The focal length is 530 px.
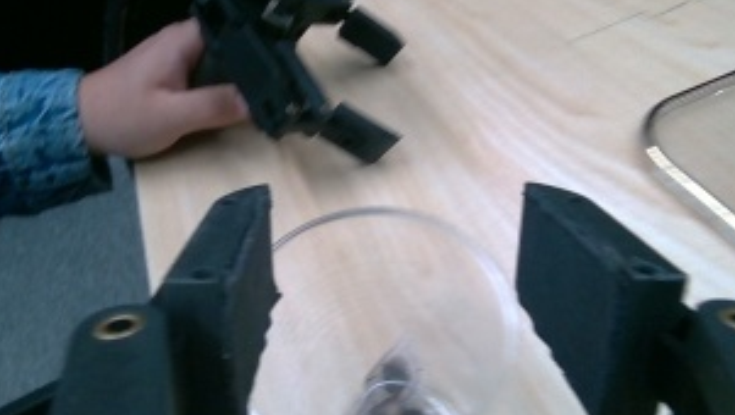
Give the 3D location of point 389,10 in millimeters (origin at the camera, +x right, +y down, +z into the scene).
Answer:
(17, -153, 406)

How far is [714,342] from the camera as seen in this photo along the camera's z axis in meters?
0.063

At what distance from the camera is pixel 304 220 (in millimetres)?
277

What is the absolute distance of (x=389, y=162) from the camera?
0.298 meters

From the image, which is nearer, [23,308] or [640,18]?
[640,18]

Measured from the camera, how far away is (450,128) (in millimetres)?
308

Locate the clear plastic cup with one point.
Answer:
[389,342]

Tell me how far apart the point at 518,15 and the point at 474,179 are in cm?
16.3

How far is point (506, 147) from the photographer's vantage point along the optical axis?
0.291 meters

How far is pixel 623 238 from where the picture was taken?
81 mm

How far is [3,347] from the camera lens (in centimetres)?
106.2

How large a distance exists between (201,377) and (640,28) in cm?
36.5

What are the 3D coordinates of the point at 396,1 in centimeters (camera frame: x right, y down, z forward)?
(2.3, -16.4, 41.6)

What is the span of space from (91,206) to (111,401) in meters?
1.423

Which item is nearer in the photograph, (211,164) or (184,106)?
(184,106)

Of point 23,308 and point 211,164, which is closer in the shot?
point 211,164

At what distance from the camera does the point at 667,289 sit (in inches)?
2.77

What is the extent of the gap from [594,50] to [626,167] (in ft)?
0.346
